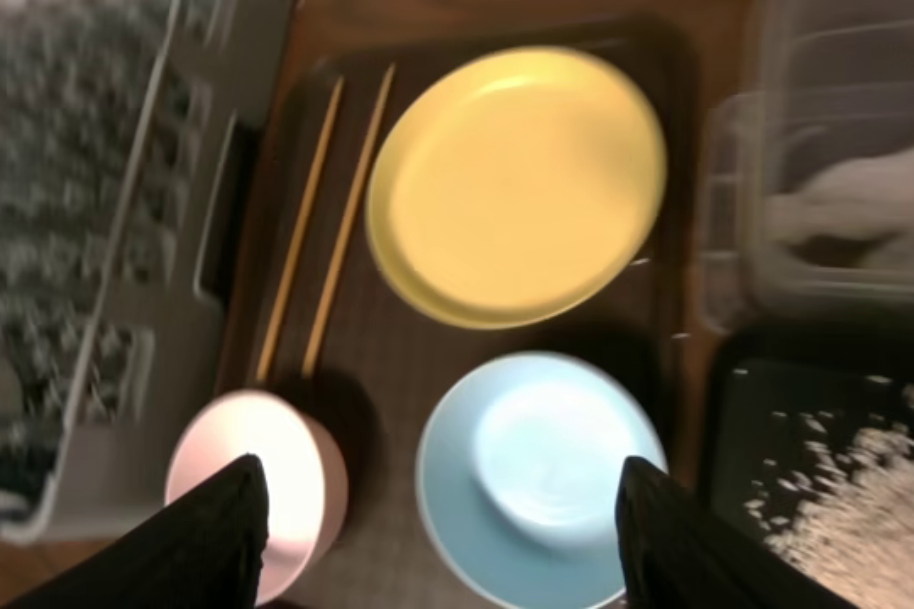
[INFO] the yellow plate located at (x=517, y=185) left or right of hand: right
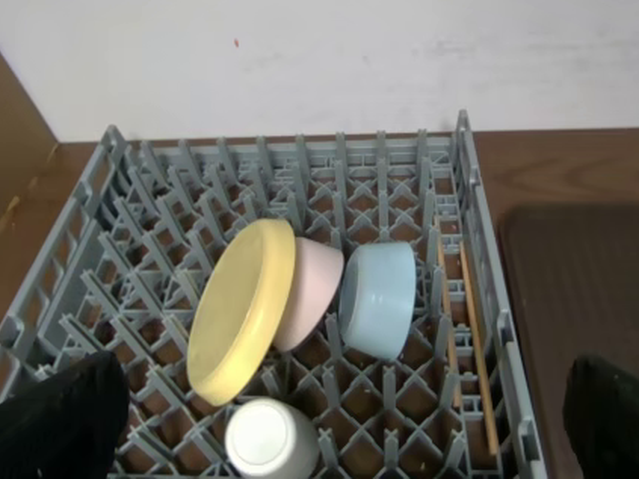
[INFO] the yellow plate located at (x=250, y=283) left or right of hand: left
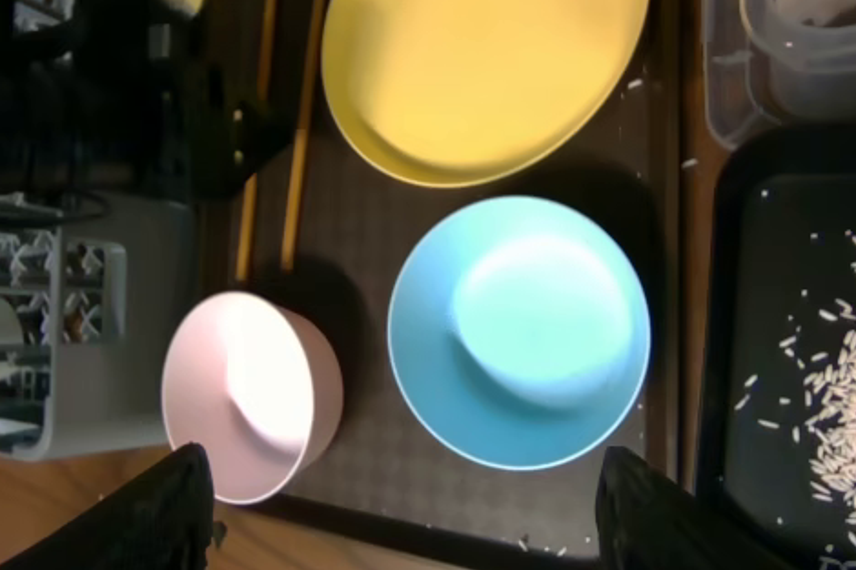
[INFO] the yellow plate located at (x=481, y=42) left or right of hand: right
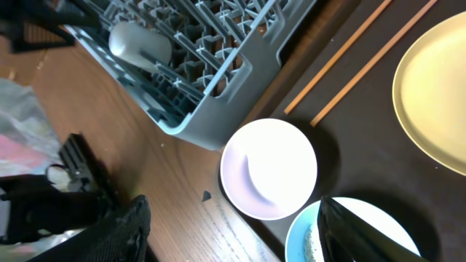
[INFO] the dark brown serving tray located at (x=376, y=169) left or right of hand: right
